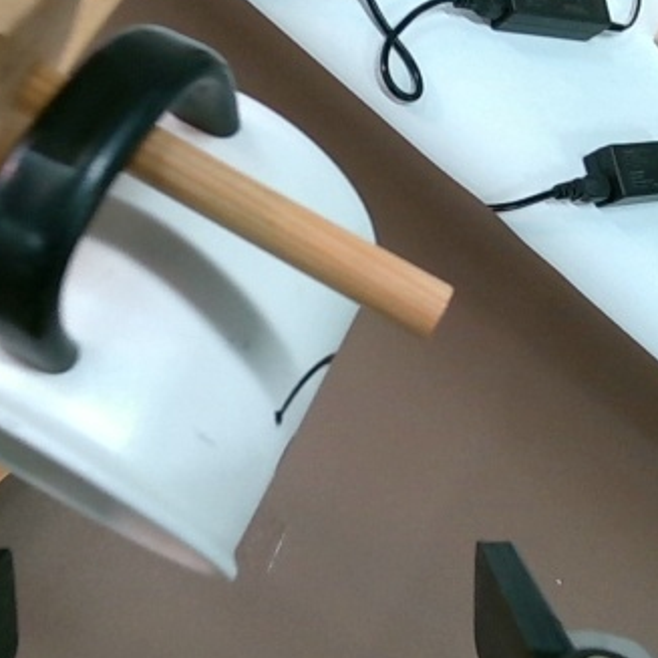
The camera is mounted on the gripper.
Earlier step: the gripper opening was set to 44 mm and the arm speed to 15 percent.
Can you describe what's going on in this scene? A white mug-like container with a black handle lies tilted on a brown surface, with a wooden rod passing through the handle. At the upper right, black cables and small black boxes rest on a white surface. Dark gripper parts show along the bottom edge of the view.
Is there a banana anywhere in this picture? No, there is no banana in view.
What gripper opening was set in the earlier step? 44 mm
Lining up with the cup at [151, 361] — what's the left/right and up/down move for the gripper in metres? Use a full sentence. The end effector points straight at the cup at [151, 361] after shifting 0.016 m to the left and 0.047 m up.
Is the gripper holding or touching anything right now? Nothing that can be seen
